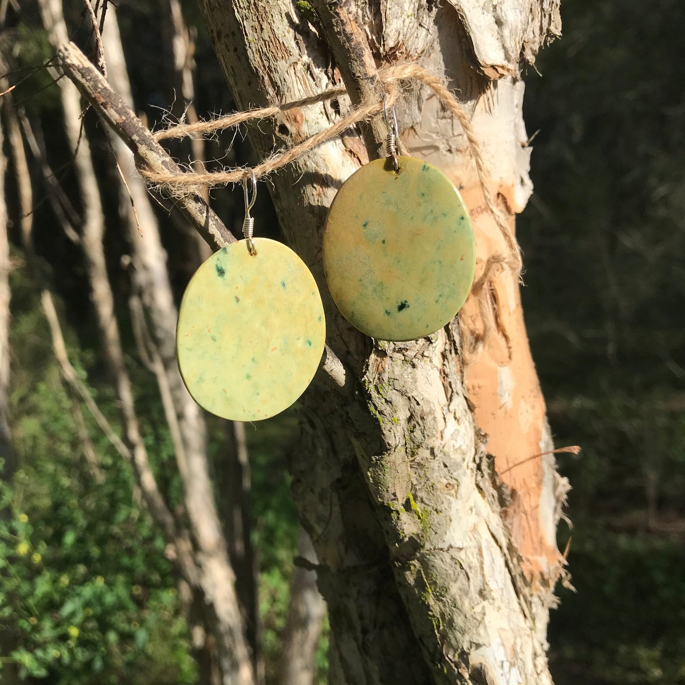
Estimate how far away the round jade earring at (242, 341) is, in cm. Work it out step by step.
Endpoints: (253, 238), (253, 421)
Physical span ≈ 4.3 cm
Span in the image = 421 - 238 = 183 px
Focal length ≈ 790 px
Depth = focal length * physical span / span in the image = 790 * 4.3 / 183 = 18.6 cm
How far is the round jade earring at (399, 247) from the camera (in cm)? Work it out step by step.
Endpoints: (401, 155), (401, 341)
Physical span ≈ 4.5 cm
Span in the image = 341 - 155 = 186 px
Depth = focal length * physical span / span in the image = 790 * 4.5 / 186 = 19.1 cm
